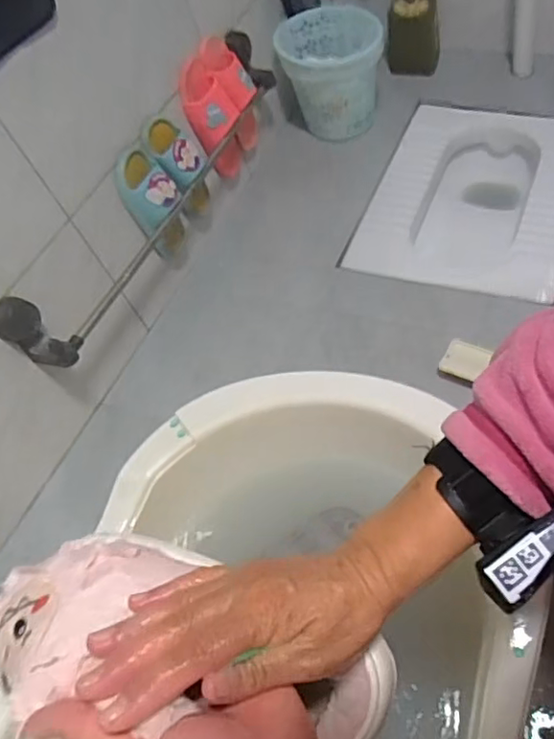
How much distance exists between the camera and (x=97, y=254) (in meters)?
1.04

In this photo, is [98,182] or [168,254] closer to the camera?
[98,182]

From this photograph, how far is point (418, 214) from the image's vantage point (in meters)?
1.30

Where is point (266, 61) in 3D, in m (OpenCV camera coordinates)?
(-0.002, -0.716, 1.460)

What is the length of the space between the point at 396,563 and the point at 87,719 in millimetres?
172

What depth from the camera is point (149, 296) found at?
1.16 meters

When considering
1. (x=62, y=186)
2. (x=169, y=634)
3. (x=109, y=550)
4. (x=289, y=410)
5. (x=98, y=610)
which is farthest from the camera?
(x=62, y=186)

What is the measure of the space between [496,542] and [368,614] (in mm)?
87

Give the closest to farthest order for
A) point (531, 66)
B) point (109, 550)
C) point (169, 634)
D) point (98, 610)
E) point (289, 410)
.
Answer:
point (169, 634), point (98, 610), point (109, 550), point (289, 410), point (531, 66)

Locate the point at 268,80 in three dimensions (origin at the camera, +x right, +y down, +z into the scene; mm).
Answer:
(2, -562, 1217)

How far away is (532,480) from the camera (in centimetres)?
32.7

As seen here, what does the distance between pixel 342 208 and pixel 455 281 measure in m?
0.32

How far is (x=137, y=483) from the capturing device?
0.77 meters

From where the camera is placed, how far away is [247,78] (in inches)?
48.24

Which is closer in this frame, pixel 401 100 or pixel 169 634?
pixel 169 634

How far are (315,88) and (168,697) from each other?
4.148ft

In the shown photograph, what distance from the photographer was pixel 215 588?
13.66 inches

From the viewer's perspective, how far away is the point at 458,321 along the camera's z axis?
104.1 cm

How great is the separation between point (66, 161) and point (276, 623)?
856 mm

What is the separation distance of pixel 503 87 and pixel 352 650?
55.25 inches

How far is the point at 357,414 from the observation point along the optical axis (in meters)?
0.76

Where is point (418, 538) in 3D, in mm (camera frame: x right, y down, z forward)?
(87, 101, 343)
